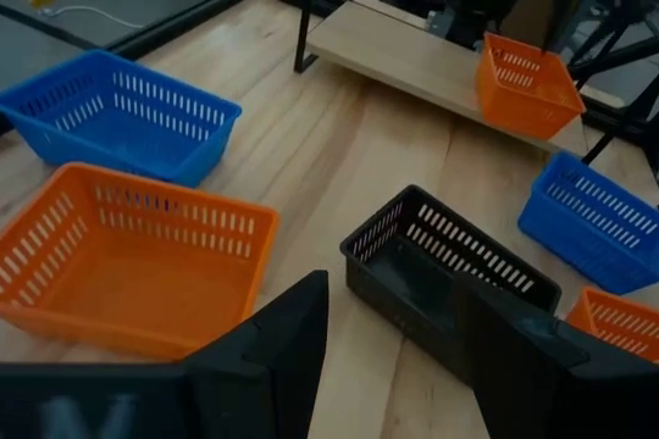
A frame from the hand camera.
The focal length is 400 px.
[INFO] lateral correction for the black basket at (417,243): Right
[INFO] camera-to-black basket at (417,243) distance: 0.381 m
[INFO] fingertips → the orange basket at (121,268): 0.263 m
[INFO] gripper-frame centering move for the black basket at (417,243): Right by 0.046 m, down by 0.093 m
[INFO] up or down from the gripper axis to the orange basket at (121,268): Down
